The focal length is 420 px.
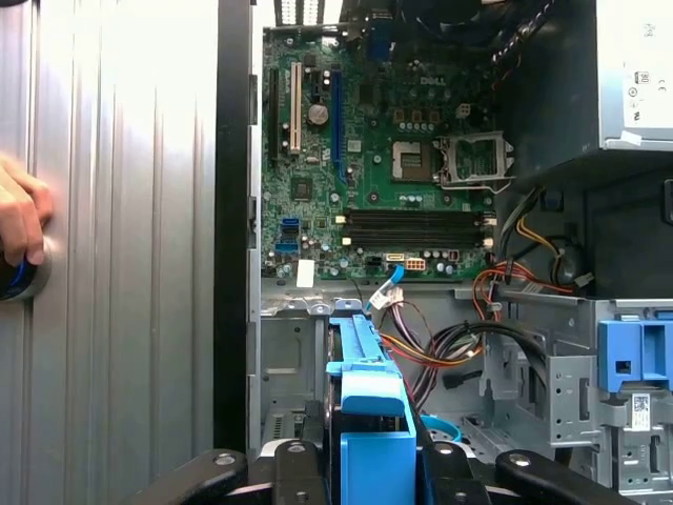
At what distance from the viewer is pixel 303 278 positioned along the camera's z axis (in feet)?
1.139

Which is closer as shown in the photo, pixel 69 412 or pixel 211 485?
pixel 211 485

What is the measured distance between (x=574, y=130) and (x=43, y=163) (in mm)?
479

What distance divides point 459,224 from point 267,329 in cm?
21.9

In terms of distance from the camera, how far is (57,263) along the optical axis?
0.404 m

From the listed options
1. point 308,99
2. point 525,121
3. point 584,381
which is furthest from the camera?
point 308,99

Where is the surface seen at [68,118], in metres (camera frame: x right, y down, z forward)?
(-0.266, -0.139, 0.409)

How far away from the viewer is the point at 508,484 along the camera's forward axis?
0.103m

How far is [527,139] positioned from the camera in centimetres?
37.9

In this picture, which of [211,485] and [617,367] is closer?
[211,485]

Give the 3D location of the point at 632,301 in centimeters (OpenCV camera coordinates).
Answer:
(19.8, 2.9, 27.6)

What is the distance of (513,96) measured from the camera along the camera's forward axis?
40.5 cm

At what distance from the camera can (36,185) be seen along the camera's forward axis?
39.5 centimetres

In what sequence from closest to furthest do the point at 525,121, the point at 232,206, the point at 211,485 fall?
the point at 211,485, the point at 232,206, the point at 525,121

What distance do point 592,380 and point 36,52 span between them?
0.566 metres

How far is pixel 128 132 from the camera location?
0.414 m

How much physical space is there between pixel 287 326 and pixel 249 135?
22.0 cm

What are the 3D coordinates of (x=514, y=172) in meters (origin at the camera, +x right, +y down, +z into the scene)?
(0.173, -0.083, 0.402)

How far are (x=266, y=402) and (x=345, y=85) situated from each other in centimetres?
32.7

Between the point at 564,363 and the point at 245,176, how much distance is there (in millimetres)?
240

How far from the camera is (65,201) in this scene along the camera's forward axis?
406 mm

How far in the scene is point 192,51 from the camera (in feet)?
1.381

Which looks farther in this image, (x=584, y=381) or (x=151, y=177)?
(x=151, y=177)
